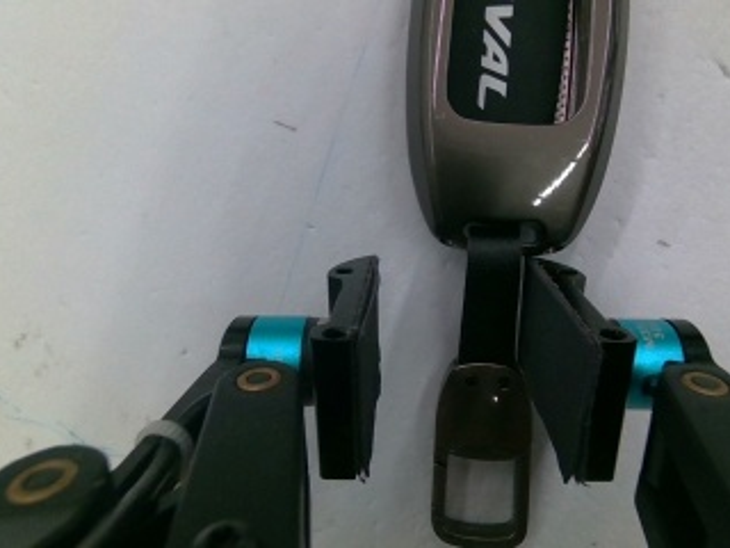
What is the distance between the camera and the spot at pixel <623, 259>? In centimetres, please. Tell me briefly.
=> Depth: 10.1 cm.
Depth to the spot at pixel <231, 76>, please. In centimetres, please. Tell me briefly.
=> Estimated at 11.5 cm.
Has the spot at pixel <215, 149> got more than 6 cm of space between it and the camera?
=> yes
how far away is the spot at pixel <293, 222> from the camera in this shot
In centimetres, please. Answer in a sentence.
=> That's 11.4 cm.
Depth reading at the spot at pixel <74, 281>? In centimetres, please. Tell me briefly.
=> 12.5 cm, roughly.
